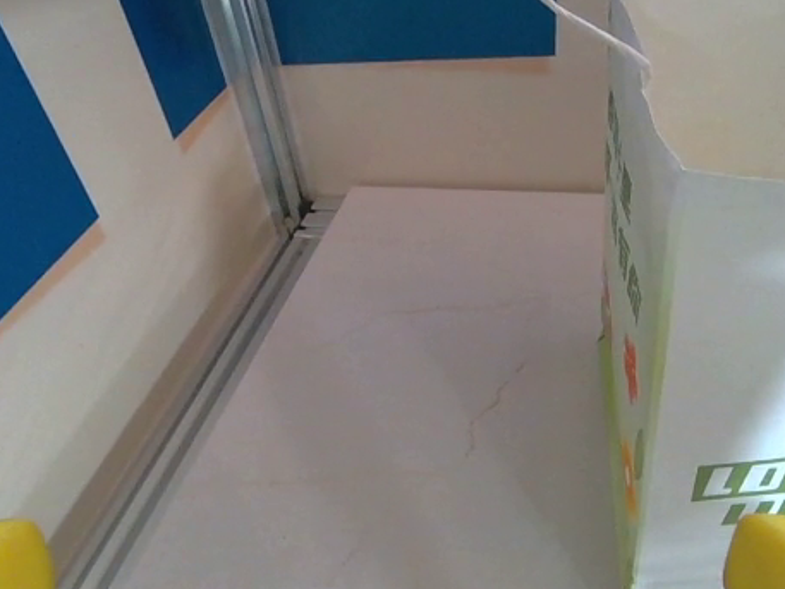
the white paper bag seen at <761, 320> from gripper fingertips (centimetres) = 15.7
